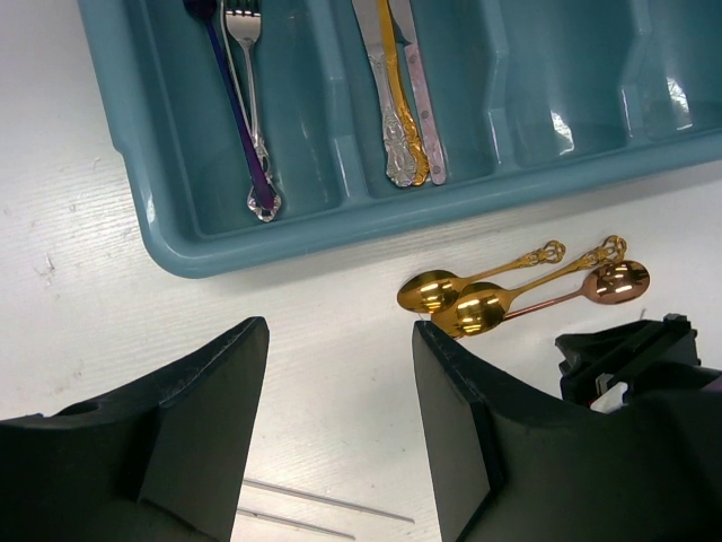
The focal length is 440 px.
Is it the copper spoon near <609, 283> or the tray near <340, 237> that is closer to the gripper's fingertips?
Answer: the tray
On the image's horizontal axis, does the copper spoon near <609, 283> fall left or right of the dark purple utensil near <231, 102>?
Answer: right
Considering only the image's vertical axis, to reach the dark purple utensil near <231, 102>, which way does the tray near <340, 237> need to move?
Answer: up
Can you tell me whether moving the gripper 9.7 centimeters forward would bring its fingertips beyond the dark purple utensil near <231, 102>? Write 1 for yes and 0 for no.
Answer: 0
